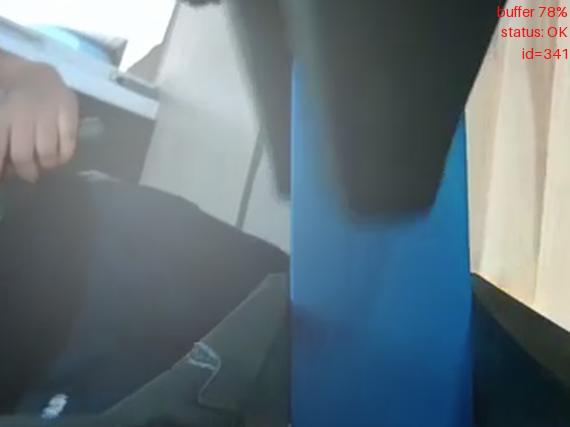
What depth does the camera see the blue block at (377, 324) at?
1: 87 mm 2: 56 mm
1: 87 mm
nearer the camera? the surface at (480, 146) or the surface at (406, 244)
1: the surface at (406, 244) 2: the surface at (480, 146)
1: the surface at (406, 244)
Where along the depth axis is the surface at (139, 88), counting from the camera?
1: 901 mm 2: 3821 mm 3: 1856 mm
2: 3821 mm
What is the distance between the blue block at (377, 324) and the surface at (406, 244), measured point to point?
14 mm
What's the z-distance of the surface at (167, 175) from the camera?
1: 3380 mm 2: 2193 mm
1: 3380 mm
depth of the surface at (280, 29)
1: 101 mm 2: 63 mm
1: 101 mm
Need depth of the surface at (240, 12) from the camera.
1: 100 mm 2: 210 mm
1: 100 mm
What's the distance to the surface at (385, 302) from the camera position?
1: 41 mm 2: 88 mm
2: 88 mm
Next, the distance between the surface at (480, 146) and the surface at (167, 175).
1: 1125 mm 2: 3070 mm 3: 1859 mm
2: 3070 mm
